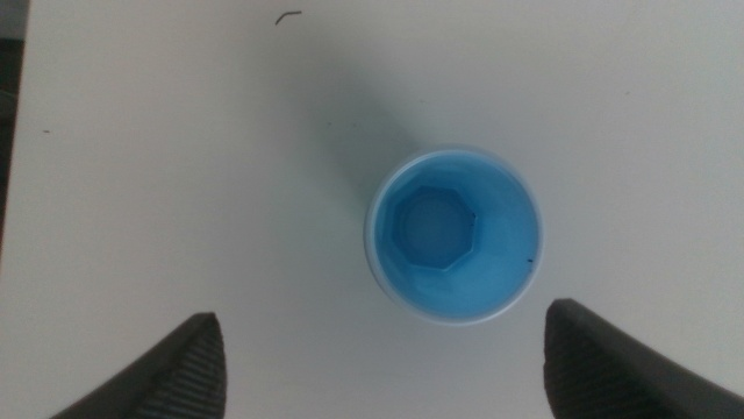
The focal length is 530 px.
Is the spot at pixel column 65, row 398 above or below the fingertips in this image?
below

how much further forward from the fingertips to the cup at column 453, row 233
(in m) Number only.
0.160

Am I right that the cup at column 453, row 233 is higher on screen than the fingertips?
yes

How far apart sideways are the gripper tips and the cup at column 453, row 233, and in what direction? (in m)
right by 0.041

